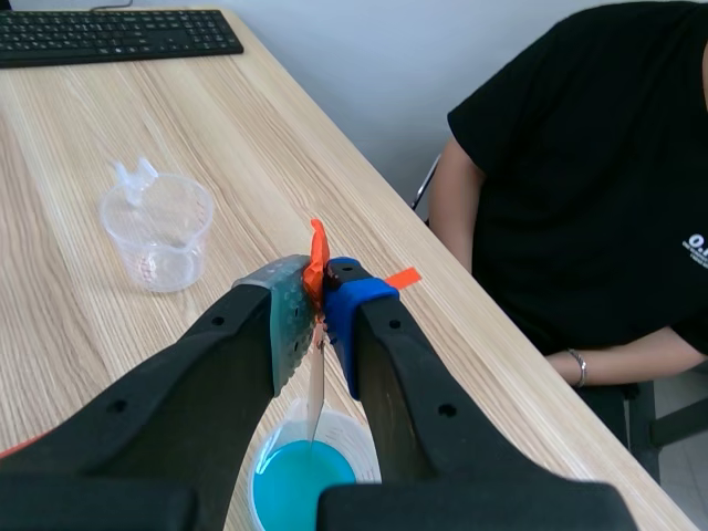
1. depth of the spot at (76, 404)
Approximately 35.0cm.
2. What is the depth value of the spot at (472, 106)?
Approximately 68.1cm.
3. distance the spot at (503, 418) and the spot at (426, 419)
Approximately 41.6cm.
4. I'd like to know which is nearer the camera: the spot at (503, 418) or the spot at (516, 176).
The spot at (503, 418).
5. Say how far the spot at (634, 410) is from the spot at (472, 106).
Approximately 106.7cm.
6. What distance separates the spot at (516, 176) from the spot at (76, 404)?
Approximately 61.0cm.
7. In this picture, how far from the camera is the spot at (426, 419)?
Approximately 6.4cm.
